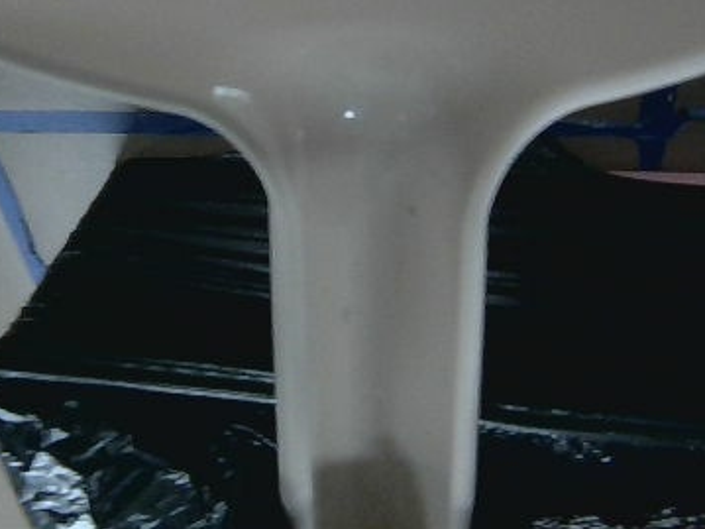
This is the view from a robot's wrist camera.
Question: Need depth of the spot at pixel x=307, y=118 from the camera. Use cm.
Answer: 14.4

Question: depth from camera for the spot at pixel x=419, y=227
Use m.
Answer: 0.146

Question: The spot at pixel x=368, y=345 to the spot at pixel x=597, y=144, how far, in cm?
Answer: 16.9

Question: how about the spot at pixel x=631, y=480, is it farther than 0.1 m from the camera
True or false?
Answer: true

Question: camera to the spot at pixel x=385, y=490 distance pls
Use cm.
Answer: 15.9

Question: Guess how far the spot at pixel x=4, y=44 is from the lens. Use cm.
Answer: 13.4

